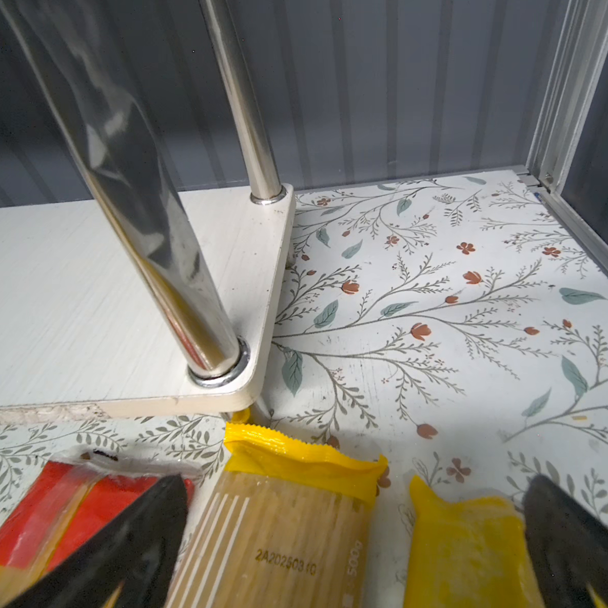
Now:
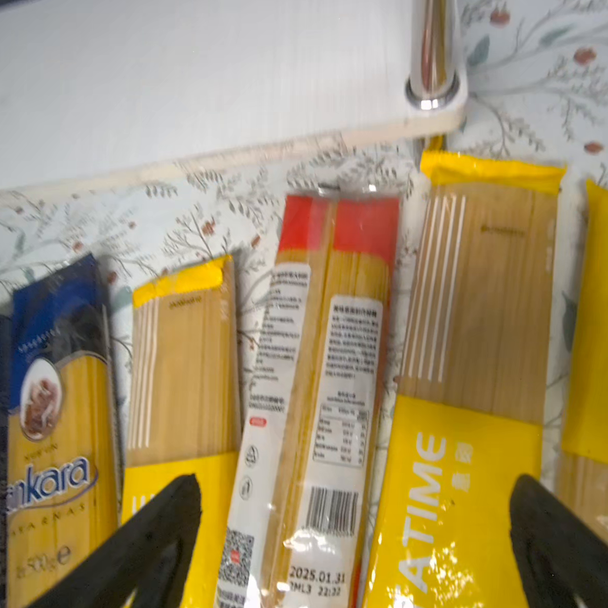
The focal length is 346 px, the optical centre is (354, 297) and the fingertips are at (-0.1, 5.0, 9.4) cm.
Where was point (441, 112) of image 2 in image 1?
[216, 394]
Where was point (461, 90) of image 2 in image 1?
[248, 367]
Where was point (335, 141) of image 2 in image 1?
[91, 411]
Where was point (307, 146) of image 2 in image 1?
[55, 413]
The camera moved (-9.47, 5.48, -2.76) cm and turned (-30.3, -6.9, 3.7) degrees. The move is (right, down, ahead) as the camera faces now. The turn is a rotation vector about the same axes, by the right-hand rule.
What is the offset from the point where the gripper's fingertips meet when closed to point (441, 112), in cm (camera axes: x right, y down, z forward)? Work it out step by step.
In image 1: (216, 394)
Lens distortion: small
Corrected for the turn = (216, 394) rotated by (30.3, 6.9, -3.7) degrees = (264, 214)
Shift in x = 264 - 441 = -177 px
Pixels from centre = 264 - 354 = -90 px
Depth = (focal length * move right - pixels from centre * move ahead) / shift = (346 * (-9.47) - (-90) * (-2.76)) / (-177) = (-3276.62 - 248.4) / (-177) = -3525.02 / (-177) = 19.9 cm
Right of the camera ≈ 5.0 cm
Down from the camera ≈ -10.0 cm
Offset = (right, down, depth) - fingertips = (5.0, -10.0, 19.9) - (-0.1, 5.0, 9.4) = (5.1, -15.0, 10.5) cm
If I closed now, would that point be between the fingertips? no
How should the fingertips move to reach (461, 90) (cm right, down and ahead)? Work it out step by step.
In image 1: (248, 367)
Lens distortion: small
Corrected for the turn = (248, 367) rotated by (30.3, 6.9, -3.7) degrees = (289, 185)
Shift in x = 289 - 461 = -172 px
Pixels from centre = 289 - 354 = -65 px
Depth = (focal length * move right - pixels from centre * move ahead) / shift = (346 * (-9.47) - (-65) * (-2.76)) / (-172) = (-3276.62 - 179.4) / (-172) = -3456.02 / (-172) = 20.1 cm
Right of the camera ≈ 6.2 cm
Down from the camera ≈ -11.3 cm
Offset = (right, down, depth) - fingertips = (6.2, -11.3, 20.1) - (-0.1, 5.0, 9.4) = (6.3, -16.3, 10.7) cm
If I closed now, would that point be between the fingertips? no
